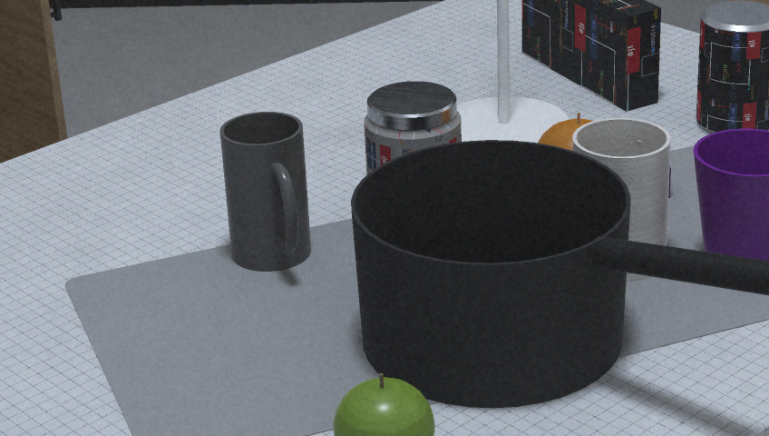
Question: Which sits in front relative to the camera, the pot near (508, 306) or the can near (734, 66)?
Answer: pot

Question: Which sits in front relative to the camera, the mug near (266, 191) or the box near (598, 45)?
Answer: mug

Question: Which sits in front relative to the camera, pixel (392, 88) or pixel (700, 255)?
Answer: pixel (700, 255)

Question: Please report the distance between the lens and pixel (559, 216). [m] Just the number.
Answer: 1.30

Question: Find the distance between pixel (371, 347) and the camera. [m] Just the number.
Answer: 1.22

